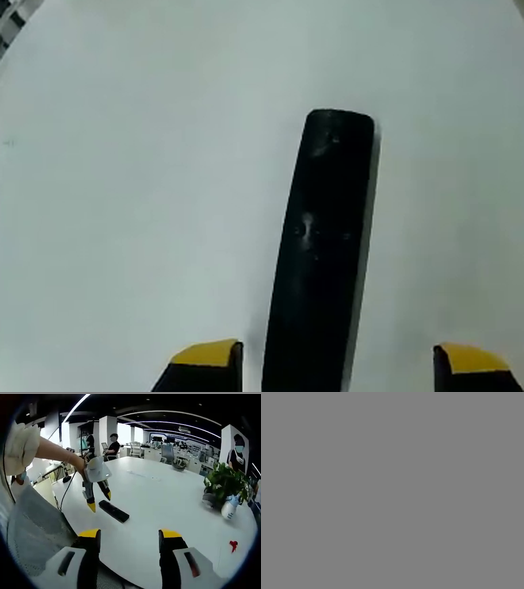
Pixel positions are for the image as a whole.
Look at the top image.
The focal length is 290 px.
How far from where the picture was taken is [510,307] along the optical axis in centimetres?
10.4

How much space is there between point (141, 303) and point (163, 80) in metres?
0.16

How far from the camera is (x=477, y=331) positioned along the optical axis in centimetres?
10.6

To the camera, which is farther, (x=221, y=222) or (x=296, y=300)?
(x=221, y=222)

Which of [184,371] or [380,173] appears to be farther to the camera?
[380,173]

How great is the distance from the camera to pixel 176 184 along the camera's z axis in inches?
6.85

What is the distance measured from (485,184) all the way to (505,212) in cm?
2.2

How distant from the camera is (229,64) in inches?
7.70

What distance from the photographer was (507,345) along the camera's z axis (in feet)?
0.32

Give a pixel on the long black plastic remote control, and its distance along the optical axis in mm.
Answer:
(323, 257), 128 mm

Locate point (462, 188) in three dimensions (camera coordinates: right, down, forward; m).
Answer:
(0.110, -0.005, 0.131)

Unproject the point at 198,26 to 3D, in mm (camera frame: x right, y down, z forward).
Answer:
(-67, -149, 222)

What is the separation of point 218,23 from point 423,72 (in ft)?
0.57

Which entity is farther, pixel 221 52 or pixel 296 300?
pixel 221 52

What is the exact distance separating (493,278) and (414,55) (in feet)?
0.52

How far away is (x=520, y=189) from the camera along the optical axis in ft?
0.39

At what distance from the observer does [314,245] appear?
0.429ft

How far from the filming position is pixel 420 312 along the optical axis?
0.12 m
